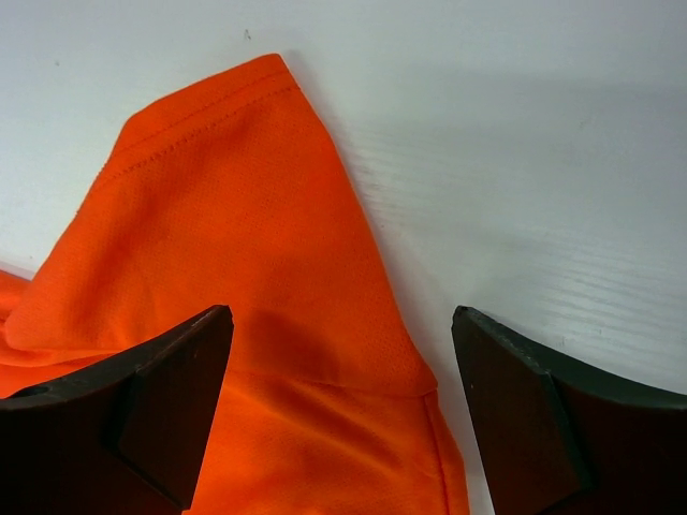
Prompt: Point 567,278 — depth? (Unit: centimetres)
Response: around 14.6 centimetres

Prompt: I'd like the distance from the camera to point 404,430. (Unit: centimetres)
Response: around 15.2 centimetres

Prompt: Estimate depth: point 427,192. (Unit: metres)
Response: around 0.157 metres

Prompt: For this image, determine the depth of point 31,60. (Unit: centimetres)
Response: around 20.3 centimetres

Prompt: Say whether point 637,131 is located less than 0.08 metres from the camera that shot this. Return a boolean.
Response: false

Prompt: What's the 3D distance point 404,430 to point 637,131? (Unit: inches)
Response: around 5.1 inches

